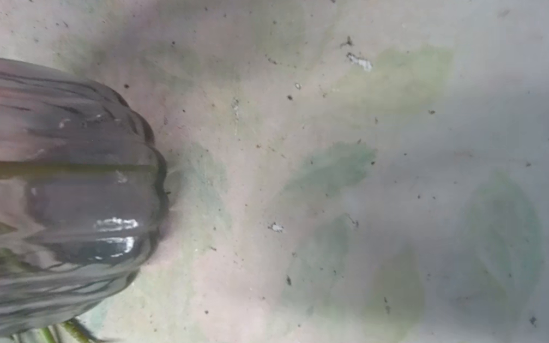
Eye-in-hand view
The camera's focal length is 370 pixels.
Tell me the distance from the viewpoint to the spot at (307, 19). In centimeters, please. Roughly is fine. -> The spot at (307, 19) sits about 17 cm away.
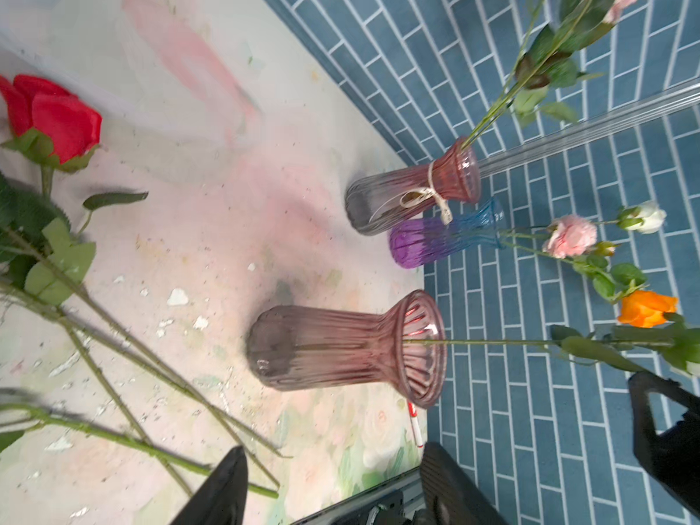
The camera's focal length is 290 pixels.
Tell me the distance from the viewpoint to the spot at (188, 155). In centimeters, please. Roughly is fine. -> The spot at (188, 155) sits about 34 cm away.
